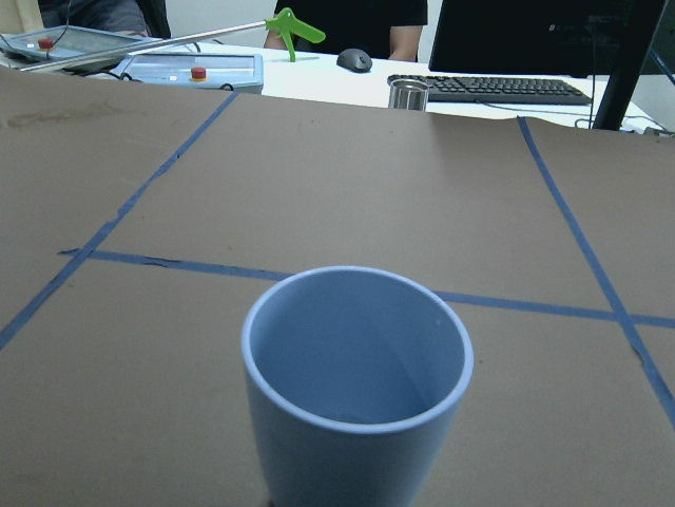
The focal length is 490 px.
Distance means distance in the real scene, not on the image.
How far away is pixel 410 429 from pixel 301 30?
1228 millimetres

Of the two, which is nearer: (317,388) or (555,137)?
(317,388)

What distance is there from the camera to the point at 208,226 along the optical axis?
409 millimetres

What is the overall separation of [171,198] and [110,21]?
1298 mm

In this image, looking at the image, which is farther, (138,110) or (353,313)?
(138,110)

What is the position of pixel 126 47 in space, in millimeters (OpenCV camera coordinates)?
(-471, -453, 1077)

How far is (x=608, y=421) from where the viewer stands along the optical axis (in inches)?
10.74

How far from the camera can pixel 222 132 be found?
57.9cm

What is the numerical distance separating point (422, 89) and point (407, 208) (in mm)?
331

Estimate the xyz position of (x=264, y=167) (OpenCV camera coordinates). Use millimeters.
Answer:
(-78, -88, 510)

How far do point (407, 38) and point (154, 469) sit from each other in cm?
147.1

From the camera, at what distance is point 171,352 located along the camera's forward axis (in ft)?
0.961

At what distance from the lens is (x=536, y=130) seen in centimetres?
65.6

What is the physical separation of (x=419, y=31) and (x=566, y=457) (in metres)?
1.449

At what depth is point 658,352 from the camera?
1.057ft

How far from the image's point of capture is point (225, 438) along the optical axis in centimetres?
24.8

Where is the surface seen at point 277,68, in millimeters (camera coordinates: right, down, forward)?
(-146, -441, 1171)

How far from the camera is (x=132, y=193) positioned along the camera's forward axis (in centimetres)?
44.6

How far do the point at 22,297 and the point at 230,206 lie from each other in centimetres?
17.7

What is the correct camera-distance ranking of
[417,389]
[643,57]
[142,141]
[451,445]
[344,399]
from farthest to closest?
1. [643,57]
2. [142,141]
3. [451,445]
4. [344,399]
5. [417,389]

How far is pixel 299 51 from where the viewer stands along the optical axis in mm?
1377

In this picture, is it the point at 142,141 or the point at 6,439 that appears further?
the point at 142,141

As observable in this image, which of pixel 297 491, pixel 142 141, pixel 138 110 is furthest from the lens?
pixel 138 110
